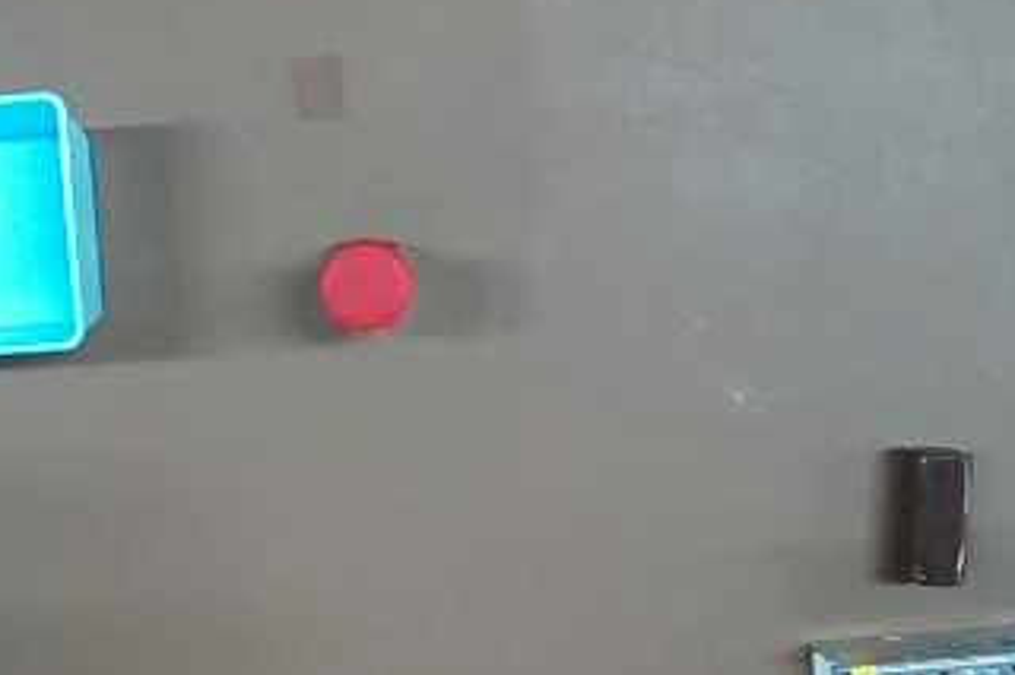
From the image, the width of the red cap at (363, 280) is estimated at 3.9 centimetres.
